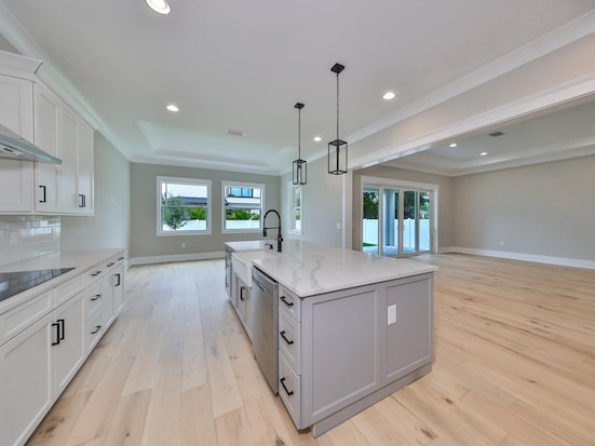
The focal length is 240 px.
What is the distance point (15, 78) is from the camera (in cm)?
186

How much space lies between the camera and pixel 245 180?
7485mm

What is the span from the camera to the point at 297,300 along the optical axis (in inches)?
53.1

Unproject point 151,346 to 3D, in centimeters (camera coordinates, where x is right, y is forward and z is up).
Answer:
(-141, 241, -121)

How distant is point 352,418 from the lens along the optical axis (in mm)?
1476

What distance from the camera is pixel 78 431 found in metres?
1.47

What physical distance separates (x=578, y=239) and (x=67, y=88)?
9.95 meters

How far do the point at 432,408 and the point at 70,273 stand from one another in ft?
8.93

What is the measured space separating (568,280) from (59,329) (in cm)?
731

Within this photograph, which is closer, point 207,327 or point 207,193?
point 207,327

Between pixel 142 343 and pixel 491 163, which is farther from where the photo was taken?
pixel 491 163

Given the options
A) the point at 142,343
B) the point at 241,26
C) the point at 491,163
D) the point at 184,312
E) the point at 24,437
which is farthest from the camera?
the point at 491,163

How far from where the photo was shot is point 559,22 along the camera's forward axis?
69.8 inches

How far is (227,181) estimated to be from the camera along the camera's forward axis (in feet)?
23.8

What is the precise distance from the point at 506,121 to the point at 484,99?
349 millimetres

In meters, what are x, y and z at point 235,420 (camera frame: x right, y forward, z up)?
(-0.37, 1.50, -1.23)

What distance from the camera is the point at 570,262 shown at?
5379mm

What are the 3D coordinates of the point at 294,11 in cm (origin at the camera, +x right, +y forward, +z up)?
(-1, 182, 164)

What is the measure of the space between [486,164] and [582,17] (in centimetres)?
567

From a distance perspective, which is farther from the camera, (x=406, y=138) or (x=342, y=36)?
(x=406, y=138)

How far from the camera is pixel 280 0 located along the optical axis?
1732 mm

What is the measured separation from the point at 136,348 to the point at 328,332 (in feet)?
6.78

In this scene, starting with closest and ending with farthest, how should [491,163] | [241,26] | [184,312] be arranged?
1. [241,26]
2. [184,312]
3. [491,163]
